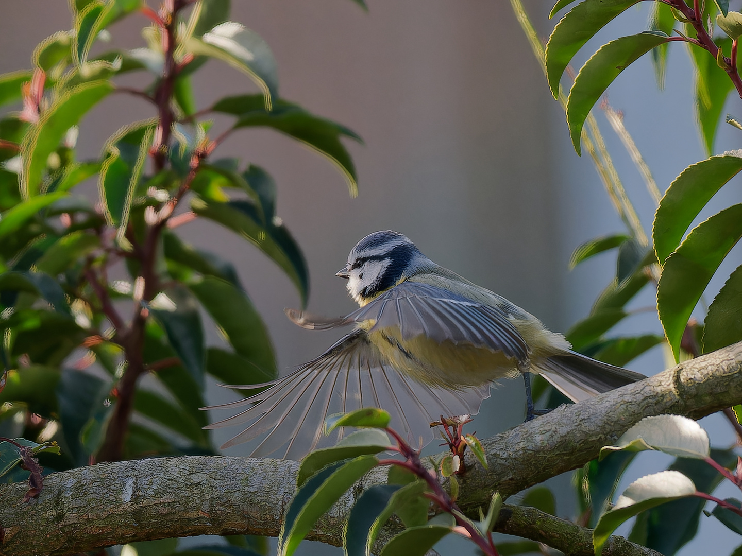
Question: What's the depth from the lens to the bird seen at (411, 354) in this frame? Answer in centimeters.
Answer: About 33.4 cm.

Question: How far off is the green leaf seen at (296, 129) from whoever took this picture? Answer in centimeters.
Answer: About 37.9 cm.

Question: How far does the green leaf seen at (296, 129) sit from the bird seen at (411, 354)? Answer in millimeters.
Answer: About 100 mm.

